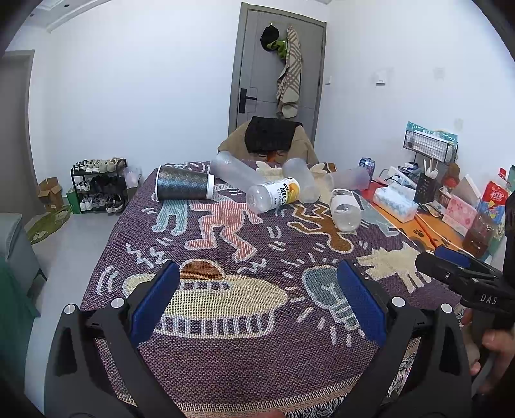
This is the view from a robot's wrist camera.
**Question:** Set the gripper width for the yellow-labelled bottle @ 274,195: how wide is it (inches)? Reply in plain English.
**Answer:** Width-wise, the yellow-labelled bottle @ 274,195 comes in at 2.4in.

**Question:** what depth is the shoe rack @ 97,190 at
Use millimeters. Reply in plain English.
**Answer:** The shoe rack @ 97,190 lies at roughly 1500mm from the camera.

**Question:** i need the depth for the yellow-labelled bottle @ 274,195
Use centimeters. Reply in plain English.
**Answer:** In camera coordinates, the yellow-labelled bottle @ 274,195 has a depth of 42.8cm.

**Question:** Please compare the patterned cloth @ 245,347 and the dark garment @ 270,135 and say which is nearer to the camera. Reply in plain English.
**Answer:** Comparing how far the patterned cloth @ 245,347 and the dark garment @ 270,135 are from the camera, the nearer is the patterned cloth.

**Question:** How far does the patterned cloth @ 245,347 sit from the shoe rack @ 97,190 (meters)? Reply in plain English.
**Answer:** The distance of the shoe rack @ 97,190 from the patterned cloth @ 245,347 is about 2.094m.

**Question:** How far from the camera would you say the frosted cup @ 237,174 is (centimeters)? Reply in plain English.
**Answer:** The range from the camera to the frosted cup @ 237,174 is 52.9cm.

